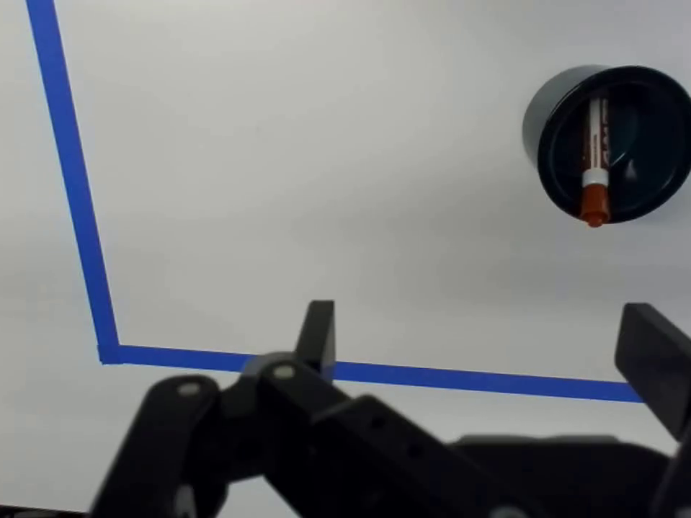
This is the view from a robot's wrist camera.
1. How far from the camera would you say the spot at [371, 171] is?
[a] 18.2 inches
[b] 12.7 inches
a
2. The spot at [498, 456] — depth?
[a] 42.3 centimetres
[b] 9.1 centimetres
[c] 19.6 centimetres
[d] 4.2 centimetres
b
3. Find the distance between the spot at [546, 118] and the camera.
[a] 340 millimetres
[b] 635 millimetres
a
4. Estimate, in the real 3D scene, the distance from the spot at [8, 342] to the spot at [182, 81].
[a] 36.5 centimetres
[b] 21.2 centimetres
a
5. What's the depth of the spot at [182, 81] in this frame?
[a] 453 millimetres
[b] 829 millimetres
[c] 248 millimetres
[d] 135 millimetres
a
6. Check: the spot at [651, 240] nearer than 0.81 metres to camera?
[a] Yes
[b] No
a
